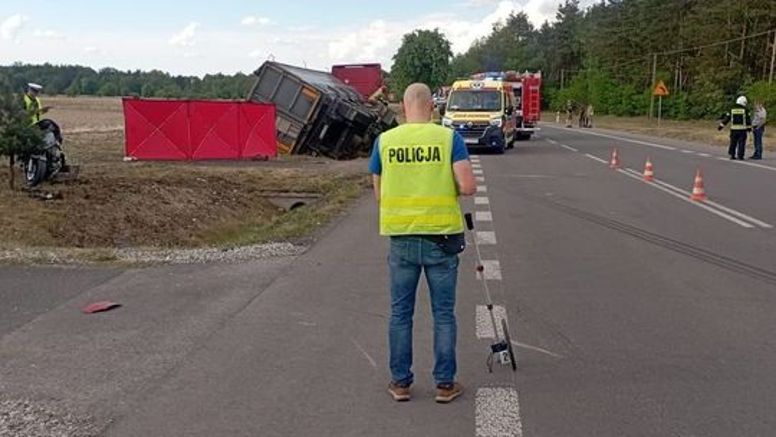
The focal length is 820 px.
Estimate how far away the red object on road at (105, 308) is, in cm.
680.5
